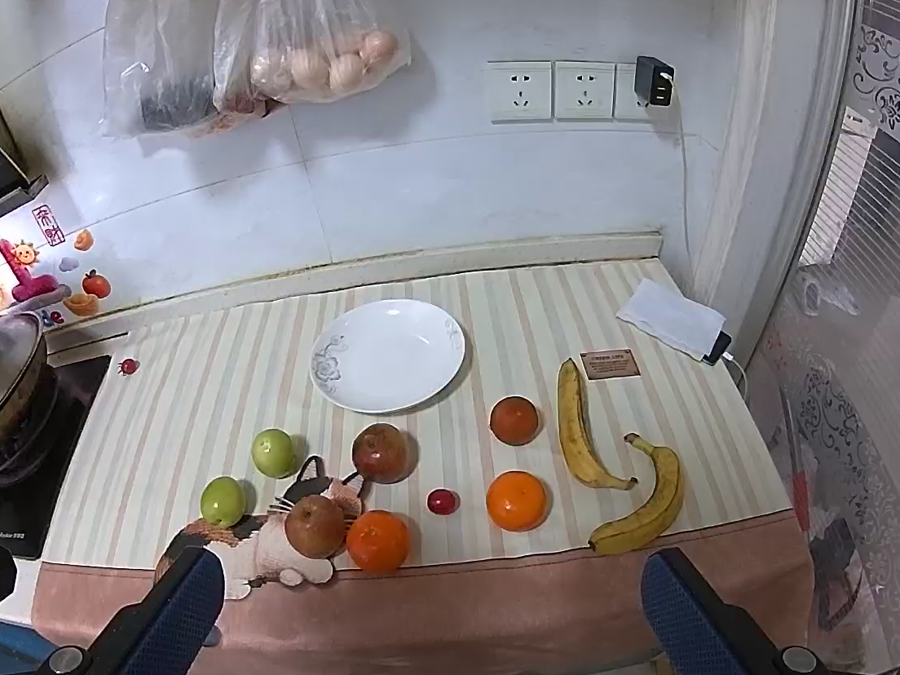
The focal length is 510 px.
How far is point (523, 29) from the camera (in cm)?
50.2
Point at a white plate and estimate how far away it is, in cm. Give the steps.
Position in the image: (387, 355)
Edges: (311, 373), (464, 338)
Apparent size = √((464 - 311)² + (373 - 338)²) = 157 px
Actual size ≈ 21.2 cm
Depth = focal length · actual size / apparent size = 510 · 21.2 / 157 = 68.9 cm
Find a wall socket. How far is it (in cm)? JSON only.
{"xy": [518, 90], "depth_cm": 57.2}
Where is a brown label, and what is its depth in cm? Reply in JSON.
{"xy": [600, 363], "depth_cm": 65.1}
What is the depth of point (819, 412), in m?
0.572
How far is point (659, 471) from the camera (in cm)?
51.6
